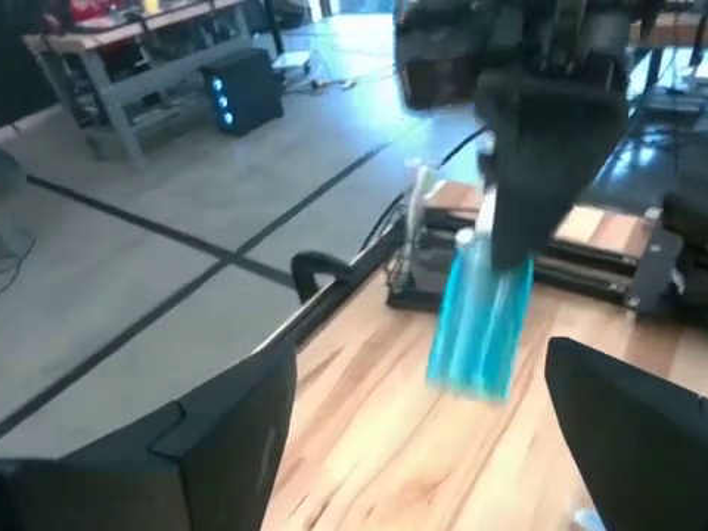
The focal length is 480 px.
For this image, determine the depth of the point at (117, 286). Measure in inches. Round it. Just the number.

88

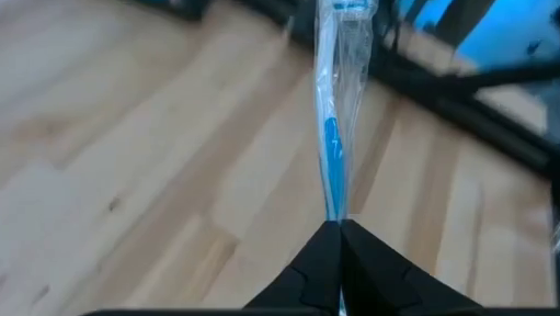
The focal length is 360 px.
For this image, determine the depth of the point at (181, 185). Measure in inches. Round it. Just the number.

13

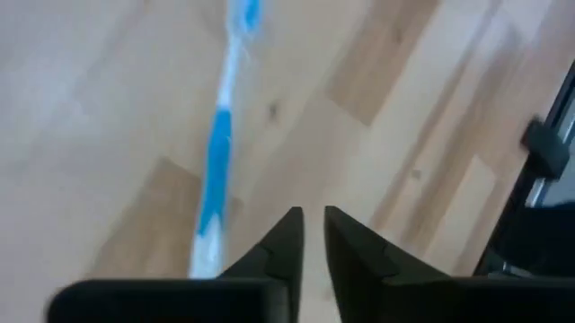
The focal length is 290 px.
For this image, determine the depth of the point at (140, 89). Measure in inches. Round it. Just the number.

5

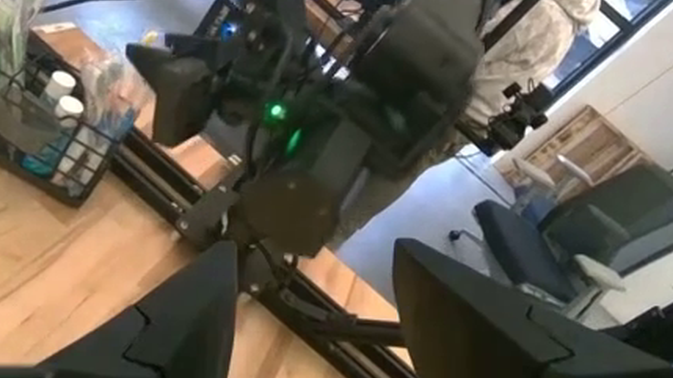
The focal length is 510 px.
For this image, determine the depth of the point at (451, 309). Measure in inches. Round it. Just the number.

3

